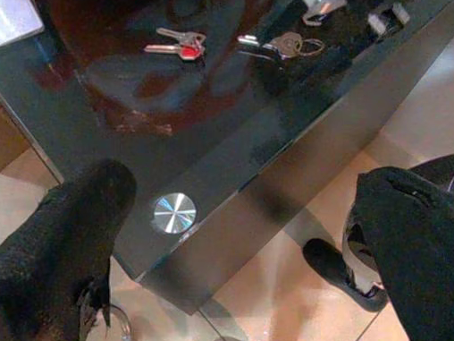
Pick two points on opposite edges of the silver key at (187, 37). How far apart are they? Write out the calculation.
True size ≈ 3.6 cm
Opposite edges: (163, 35), (204, 40)
Apparent size = √((204 - 163)² + (40 - 35)²) = 41 px
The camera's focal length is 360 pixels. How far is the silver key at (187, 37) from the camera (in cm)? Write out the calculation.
Distance from the camera = focal length × true size / apparent size = 360 × 3.6 / 41 = 31.6 cm
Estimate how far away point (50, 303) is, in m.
0.064
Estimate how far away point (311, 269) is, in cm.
75.4
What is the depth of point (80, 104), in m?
0.283
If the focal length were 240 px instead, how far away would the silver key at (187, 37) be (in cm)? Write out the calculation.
Distance from the camera = focal length × true size / apparent size = 240 × 3.6 / 41 = 21.1 cm
